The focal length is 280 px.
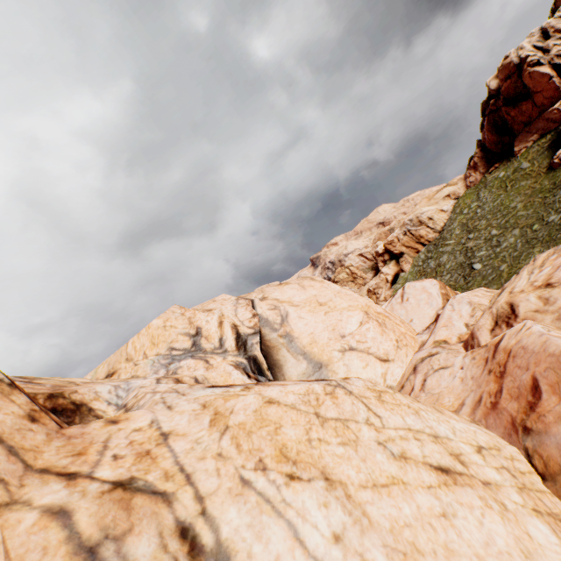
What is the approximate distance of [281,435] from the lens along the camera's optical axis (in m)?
4.98

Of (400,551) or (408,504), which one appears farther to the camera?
(408,504)

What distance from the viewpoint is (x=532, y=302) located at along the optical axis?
8.42 m

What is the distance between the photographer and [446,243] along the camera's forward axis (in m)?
43.6

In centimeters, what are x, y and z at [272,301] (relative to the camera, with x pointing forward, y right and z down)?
(1559, -46, 115)

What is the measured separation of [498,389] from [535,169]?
41537mm

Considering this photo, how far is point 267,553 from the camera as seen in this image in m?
3.09

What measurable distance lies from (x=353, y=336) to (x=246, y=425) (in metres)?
9.63

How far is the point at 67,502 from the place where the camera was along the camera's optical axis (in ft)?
9.00

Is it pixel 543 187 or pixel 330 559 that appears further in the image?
pixel 543 187

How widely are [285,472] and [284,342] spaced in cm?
879

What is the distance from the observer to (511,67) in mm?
38219

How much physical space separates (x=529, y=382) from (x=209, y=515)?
7.02 metres

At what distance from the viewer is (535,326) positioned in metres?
7.15

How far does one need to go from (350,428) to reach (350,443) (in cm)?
42

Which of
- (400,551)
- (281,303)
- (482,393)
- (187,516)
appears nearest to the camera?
(187,516)

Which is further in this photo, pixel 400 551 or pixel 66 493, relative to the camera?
pixel 400 551

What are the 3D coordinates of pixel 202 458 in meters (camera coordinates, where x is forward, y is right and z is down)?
(4.06, -1.14, 2.58)

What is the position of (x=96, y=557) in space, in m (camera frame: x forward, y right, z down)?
(2.45, -1.60, 2.41)

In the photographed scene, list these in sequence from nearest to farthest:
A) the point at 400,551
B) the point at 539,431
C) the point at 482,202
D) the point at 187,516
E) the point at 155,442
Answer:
1. the point at 187,516
2. the point at 400,551
3. the point at 155,442
4. the point at 539,431
5. the point at 482,202

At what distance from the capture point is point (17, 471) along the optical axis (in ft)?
9.44

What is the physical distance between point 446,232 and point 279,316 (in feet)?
137

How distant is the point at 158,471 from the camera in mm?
3697
